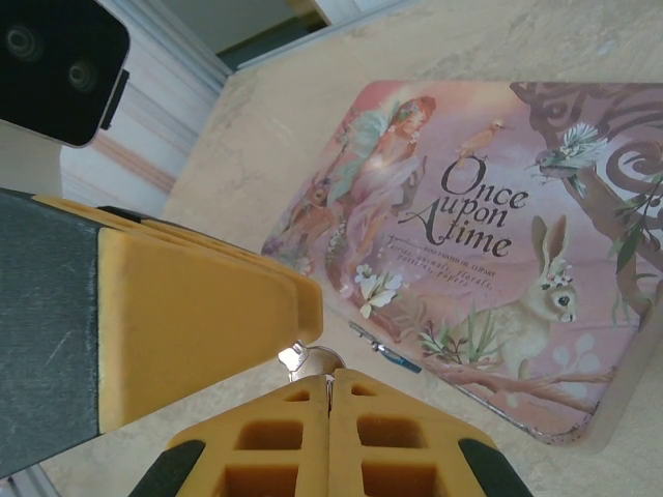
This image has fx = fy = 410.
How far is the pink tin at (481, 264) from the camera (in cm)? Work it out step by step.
Physical size: about 17.8 cm
Edges: (420, 364), (595, 83)
Apparent size = sqrt((595 - 420)^2 + (364 - 83)^2) = 331 px
Distance from the camera = focal length * physical size / apparent size = 410 * 17.8 / 331 = 22.0 cm
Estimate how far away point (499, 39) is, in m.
0.394
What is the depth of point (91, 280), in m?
0.069
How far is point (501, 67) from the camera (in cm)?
37.7
